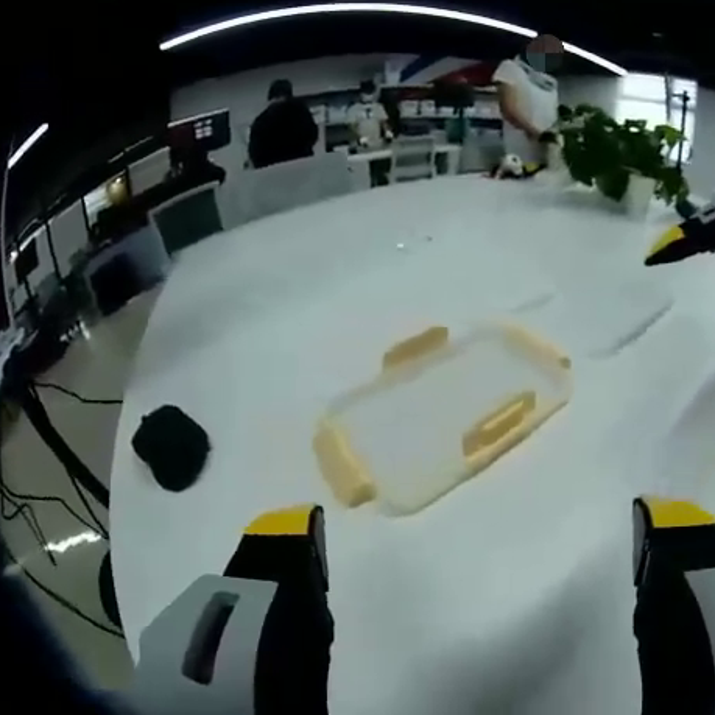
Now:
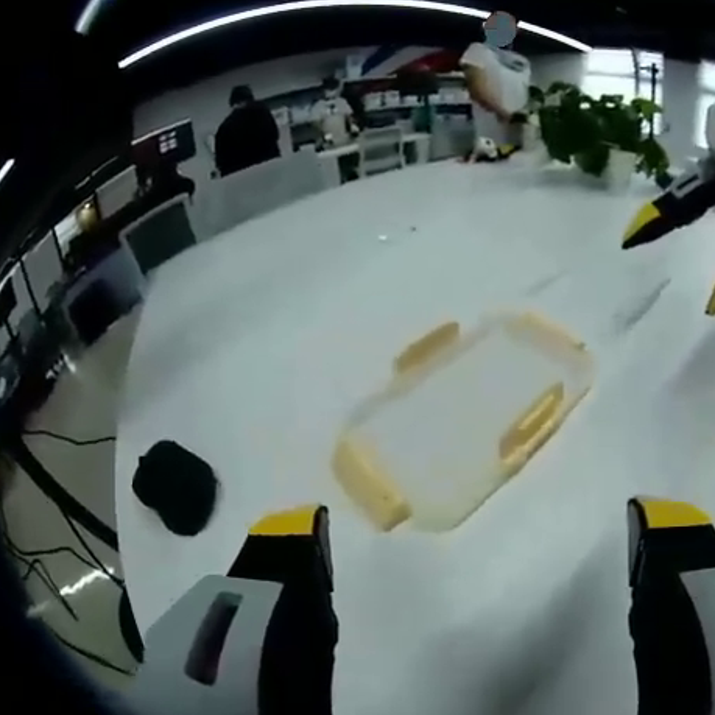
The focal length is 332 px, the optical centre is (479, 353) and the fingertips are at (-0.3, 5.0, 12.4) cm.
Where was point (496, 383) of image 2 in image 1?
[476, 388]
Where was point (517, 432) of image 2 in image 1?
[481, 432]
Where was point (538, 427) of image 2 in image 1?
[504, 431]
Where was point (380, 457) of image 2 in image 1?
[357, 443]
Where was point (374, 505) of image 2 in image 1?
[343, 485]
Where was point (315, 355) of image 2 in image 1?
[315, 346]
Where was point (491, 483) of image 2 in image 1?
[453, 478]
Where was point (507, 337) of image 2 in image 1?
[501, 345]
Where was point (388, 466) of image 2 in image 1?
[362, 453]
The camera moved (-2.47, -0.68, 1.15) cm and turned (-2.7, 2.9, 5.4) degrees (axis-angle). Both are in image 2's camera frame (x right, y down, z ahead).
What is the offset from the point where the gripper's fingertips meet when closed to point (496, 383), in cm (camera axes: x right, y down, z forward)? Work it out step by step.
Match in image 1: (476, 388)
Lens distortion: small
With the camera's turn undone = (476, 388) rotated by (2.7, -2.9, -5.4) degrees = (462, 373)
Disparity in x = 462 − 496 = -34 px
Pixels from centre = 462 − 479 = -17 px
Depth = (focal length × move right − pixels from centre × move ahead) ÷ disparity = (332 × (-2.47) − (-17) × 1.15) ÷ (-34) = (-820.04 − (-19.55)) ÷ (-34) = -800.49 ÷ (-34) = 23.5 cm
Right of the camera = (x − centre x) × depth ÷ focal length = (496 − 479) × 23.5 ÷ 332 = 1.2 cm
Down from the camera = (y − centre y) × depth ÷ focal length = (383 − 353) × 23.5 ÷ 332 = 2.1 cm
From the fingertips = (right, down, depth) − fingertips = (1.2, 2.1, 23.5) − (-0.3, 5.0, 12.4) = (1.5, -2.9, 11.1) cm
Would closing now pinch that exact spot? no
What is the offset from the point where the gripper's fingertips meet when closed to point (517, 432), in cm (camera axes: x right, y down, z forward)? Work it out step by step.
Match in image 1: (481, 432)
Lens distortion: small
With the camera's turn undone = (481, 432) rotated by (2.7, -2.9, -5.4) degrees = (471, 416)
Disparity in x = 471 − 517 = -46 px
Pixels from centre = 471 − 479 = -8 px
Depth = (focal length × move right − pixels from centre × move ahead) ÷ disparity = (332 × (-2.47) − (-8) × 1.15) ÷ (-46) = (-820.04 − (-9.2)) ÷ (-46) = -810.84 ÷ (-46) = 17.6 cm
Right of the camera = (x − centre x) × depth ÷ focal length = (517 − 479) × 17.6 ÷ 332 = 2.0 cm
Down from the camera = (y − centre y) × depth ÷ focal length = (432 − 353) × 17.6 ÷ 332 = 4.2 cm
From the fingertips = (right, down, depth) − fingertips = (2.0, 4.2, 17.6) − (-0.3, 5.0, 12.4) = (2.3, -0.8, 5.2) cm
Would closing now pinch that exact spot? no
